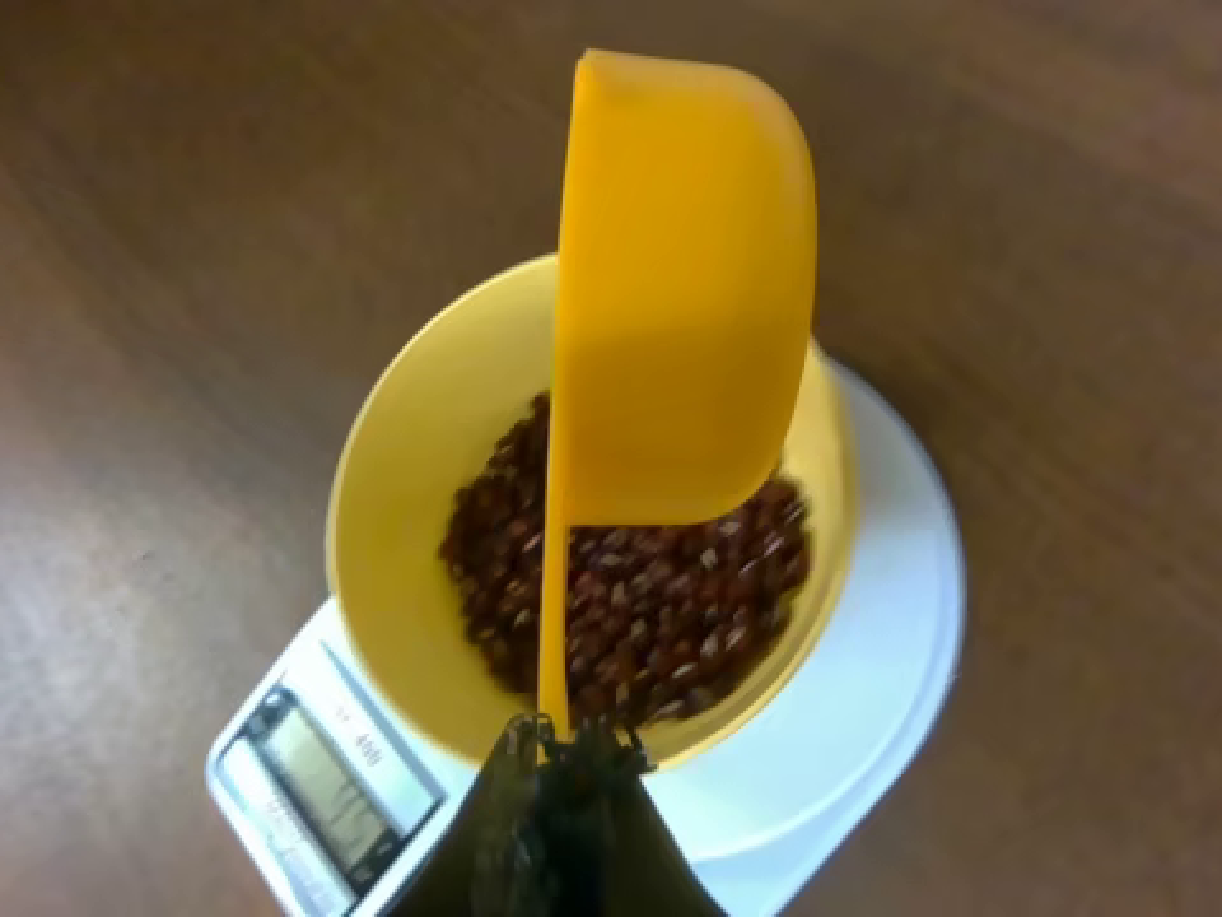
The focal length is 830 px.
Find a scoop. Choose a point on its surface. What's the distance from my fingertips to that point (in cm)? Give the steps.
Where the fingertips would meet: at (566, 760), depth ≈ 9.5 cm
Scoop: at (691, 220), depth ≈ 10.3 cm
Ahead = object depth - fingertip depth = 10.3 - 9.5 = 0.8 cm
Right of the fingertips ≈ 1.6 cm
Down from the fingertips ≈ -6.4 cm
Total distance = √(ahead² + right² + down²) = √(0.8² + 1.6² + (-6.4)²) = 6.6 cm
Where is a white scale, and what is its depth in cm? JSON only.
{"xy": [334, 788], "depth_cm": 24.5}
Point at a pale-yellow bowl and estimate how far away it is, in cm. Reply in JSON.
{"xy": [449, 398], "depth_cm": 21.6}
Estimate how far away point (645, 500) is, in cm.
11.1
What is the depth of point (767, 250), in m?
0.104
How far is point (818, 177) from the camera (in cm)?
28.2
